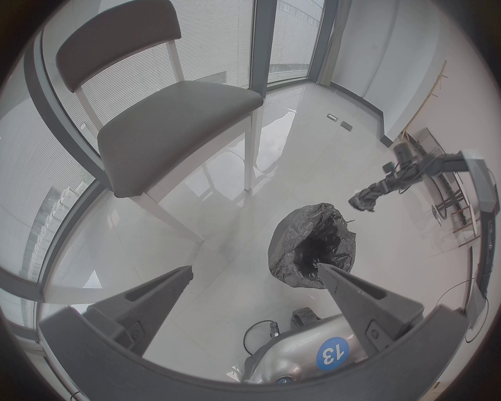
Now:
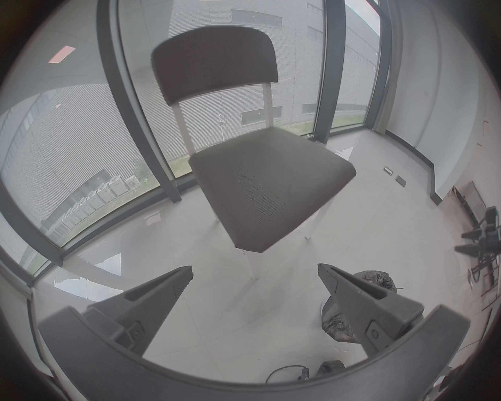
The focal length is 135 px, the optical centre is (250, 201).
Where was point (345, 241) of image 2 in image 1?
[288, 186]
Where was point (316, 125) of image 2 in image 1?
[252, 80]
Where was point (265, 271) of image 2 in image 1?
[209, 232]
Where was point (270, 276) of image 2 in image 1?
[215, 235]
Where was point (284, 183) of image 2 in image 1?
[167, 124]
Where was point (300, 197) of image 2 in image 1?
[180, 131]
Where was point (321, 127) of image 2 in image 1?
[256, 82]
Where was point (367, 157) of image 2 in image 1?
[308, 107]
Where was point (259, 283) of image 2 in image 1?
[206, 245]
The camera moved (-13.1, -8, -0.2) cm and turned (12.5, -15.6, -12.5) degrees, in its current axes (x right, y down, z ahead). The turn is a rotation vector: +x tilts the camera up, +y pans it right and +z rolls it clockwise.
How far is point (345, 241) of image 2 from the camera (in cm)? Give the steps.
Same point in image 1: (288, 186)
Lens distortion: too large to triangulate
Depth ≈ 61.6 cm
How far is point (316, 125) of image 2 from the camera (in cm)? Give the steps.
Same point in image 1: (252, 80)
Lens distortion: too large to triangulate
Depth ≈ 120.4 cm
